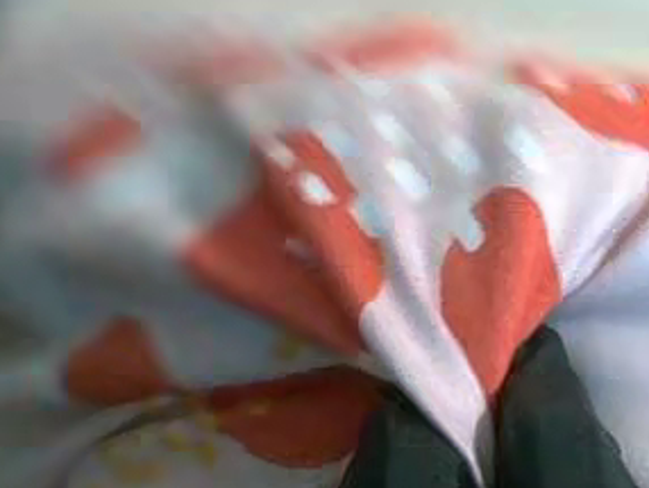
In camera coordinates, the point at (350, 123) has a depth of 12.6 cm.
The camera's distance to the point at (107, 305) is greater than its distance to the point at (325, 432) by 2.3 cm.
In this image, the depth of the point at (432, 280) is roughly 9.8 cm.
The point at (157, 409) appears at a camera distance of 12.9 cm.
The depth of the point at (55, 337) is 13.8 cm.
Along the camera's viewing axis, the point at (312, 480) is 10.6 cm out.
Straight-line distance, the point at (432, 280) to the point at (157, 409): 5.0 cm.
